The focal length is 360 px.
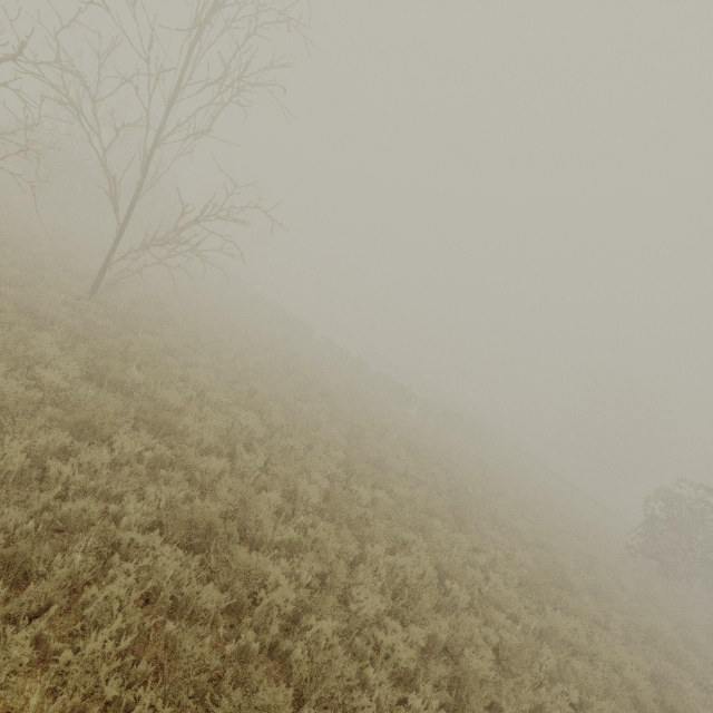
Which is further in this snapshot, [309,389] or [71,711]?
[309,389]

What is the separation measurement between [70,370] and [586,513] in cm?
3248

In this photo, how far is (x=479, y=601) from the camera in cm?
785

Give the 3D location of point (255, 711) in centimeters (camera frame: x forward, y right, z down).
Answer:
(330, -93, 328)

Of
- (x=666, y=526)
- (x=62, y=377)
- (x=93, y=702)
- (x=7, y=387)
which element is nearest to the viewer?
(x=93, y=702)

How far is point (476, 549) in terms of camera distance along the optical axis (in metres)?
10.3

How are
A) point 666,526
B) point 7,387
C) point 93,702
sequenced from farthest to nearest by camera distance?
point 666,526 → point 7,387 → point 93,702

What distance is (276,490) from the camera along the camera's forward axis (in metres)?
7.32

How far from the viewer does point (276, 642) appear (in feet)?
14.7

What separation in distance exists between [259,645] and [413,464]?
10.5 meters

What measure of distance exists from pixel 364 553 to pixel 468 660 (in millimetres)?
2349

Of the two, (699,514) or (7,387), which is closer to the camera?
(7,387)

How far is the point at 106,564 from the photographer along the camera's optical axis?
426cm

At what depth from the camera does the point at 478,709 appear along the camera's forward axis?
15.5 ft

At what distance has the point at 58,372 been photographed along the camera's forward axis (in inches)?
264

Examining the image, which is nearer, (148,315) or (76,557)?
(76,557)

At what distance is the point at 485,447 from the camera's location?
3020 centimetres

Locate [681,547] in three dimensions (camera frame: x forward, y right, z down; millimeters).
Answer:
(18266, 16639, 9789)

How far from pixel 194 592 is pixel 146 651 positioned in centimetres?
65

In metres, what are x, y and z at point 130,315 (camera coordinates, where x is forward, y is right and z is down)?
(11.15, -7.05, -1.27)

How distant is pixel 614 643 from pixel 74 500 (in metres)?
12.6
